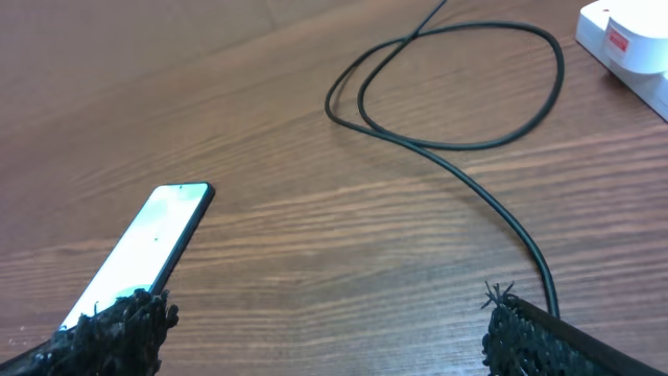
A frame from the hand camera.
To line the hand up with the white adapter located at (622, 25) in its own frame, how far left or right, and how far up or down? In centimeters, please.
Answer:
right 17.5cm, up 7.5cm
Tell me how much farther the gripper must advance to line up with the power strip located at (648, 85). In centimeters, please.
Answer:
~14.8cm
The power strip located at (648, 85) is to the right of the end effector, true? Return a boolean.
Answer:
true
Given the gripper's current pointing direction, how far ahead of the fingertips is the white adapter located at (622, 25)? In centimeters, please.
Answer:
~15.4cm
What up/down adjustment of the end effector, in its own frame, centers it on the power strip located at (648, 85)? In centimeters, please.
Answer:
up 4.1cm
